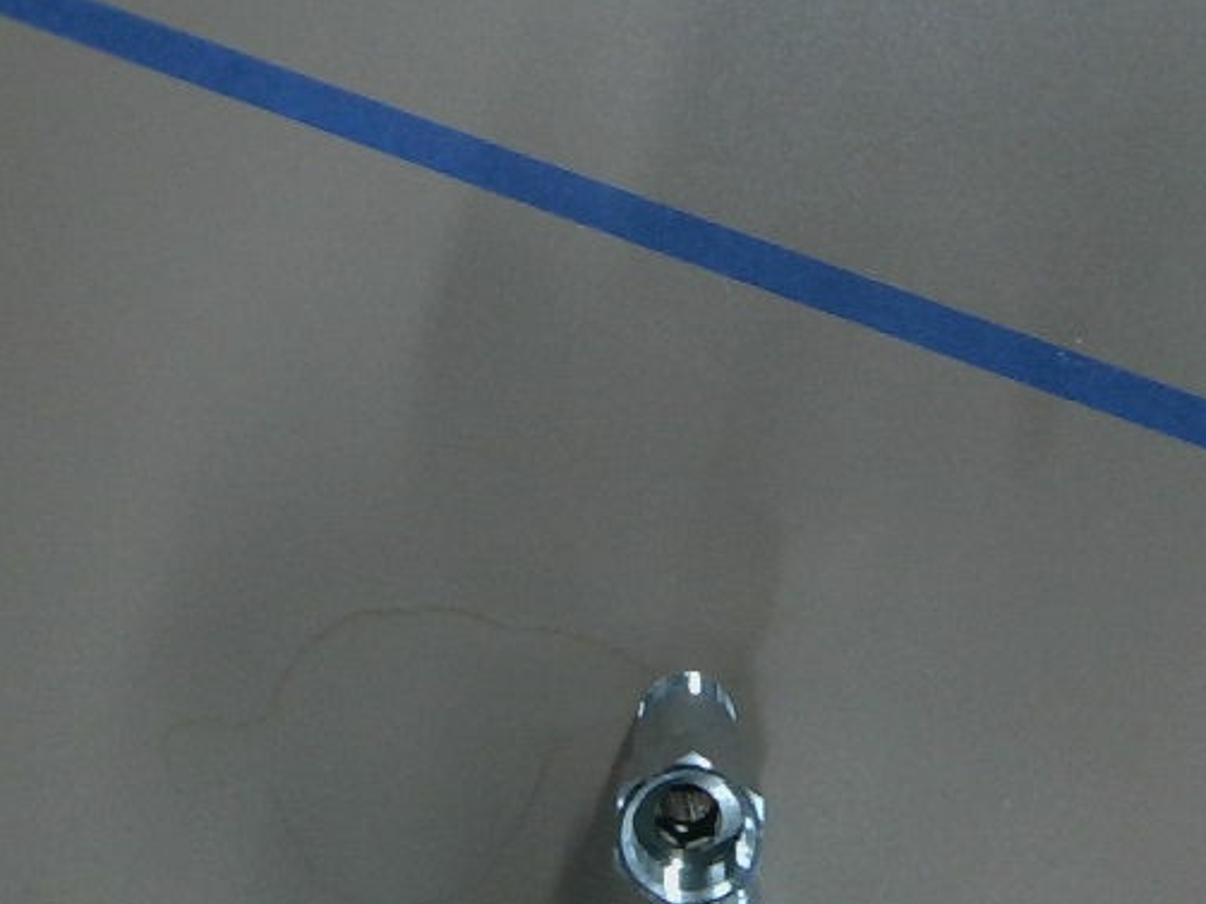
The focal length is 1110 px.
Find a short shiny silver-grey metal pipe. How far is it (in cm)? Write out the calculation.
Pixel: (689, 804)
Endpoints: (617, 804), (763, 804)
Size in pixels = 763 − 617 = 146 px
True size ≈ 2.5 cm
Distance = focal length × true size ÷ size in pixels = 1110 × 2.5 ÷ 146 = 19.0 cm
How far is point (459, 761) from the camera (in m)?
0.243
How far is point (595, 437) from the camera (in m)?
0.241
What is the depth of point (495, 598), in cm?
24.2
